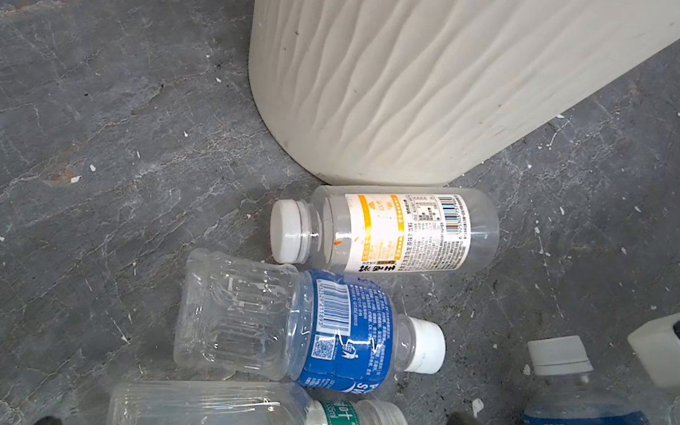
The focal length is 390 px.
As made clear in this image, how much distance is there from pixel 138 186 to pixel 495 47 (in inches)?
8.91

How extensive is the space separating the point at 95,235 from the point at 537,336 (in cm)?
33.7

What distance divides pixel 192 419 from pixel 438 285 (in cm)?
20.9

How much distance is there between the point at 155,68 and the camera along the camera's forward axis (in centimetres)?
29.6

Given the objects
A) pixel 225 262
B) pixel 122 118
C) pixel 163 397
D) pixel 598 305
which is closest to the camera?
pixel 163 397

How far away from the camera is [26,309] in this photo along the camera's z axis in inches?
8.01

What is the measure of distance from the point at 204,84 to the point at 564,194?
0.336 meters

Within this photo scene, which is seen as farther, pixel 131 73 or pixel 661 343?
pixel 131 73

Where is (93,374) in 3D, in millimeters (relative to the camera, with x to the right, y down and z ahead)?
(-149, 92, 207)

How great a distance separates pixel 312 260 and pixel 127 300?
124mm

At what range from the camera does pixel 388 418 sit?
22.5 cm

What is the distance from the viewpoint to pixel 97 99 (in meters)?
0.268

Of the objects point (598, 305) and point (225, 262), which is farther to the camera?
point (598, 305)

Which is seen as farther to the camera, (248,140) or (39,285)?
(248,140)

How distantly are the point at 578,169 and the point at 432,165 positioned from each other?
21.7 cm

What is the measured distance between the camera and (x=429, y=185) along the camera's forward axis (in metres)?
0.314

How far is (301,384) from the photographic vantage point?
8.61 inches

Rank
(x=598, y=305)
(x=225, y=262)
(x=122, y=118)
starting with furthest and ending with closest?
(x=598, y=305) → (x=122, y=118) → (x=225, y=262)

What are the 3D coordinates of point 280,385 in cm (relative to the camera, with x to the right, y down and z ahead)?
(-3.4, 8.9, 20.8)

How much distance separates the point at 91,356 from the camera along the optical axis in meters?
0.209

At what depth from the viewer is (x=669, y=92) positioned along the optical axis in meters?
0.520

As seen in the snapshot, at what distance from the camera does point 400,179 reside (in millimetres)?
292

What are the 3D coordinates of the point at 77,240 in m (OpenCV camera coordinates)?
(-0.176, 0.018, 0.228)
